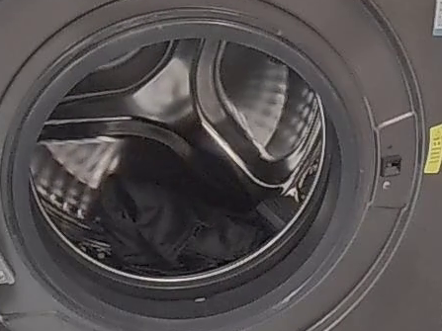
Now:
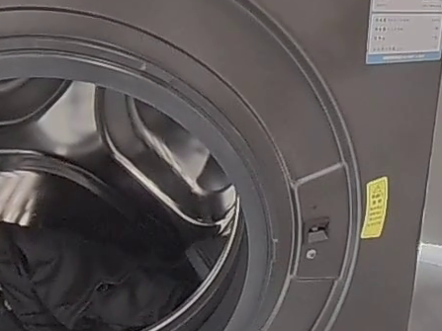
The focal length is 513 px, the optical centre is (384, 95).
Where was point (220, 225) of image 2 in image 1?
[283, 186]
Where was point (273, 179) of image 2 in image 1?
[361, 122]
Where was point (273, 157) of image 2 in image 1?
[362, 105]
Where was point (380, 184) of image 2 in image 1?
[439, 130]
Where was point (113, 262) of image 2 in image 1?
[202, 211]
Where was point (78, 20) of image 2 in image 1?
out of view
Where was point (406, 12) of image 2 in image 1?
out of view
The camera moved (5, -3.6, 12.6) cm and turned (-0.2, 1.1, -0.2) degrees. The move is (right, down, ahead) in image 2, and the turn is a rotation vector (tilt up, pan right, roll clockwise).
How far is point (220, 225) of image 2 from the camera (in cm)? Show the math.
Match in image 1: (283, 186)
Lens distortion: too large to triangulate
Estimated depth ≈ 65.8 cm
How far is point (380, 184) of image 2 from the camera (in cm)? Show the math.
Match in image 1: (439, 130)
Lens distortion: small
Without the rotation = (439, 130) rotated by (0.2, -1.1, 0.2) degrees = (429, 128)
Disparity in y = 128 − 184 = -56 px
Pixels from centre = 128 − 95 = 33 px
Depth = (focal length × move down − pixels from centre × move ahead) / disparity = (513 × (-3.6) − 33 × 12.6) / (-56) = (-1846.8 − 415.8) / (-56) = -2262.6 / (-56) = 40.4 cm
